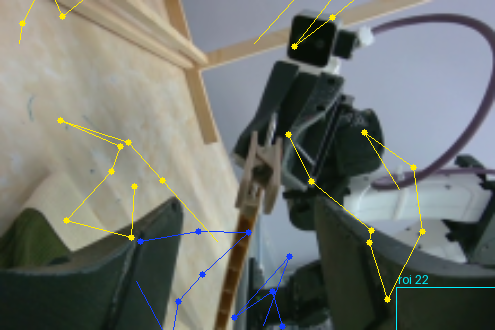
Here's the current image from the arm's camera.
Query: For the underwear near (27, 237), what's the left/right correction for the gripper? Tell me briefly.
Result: Roughly 10.6 cm left.
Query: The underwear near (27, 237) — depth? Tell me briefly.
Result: Around 14.0 cm.
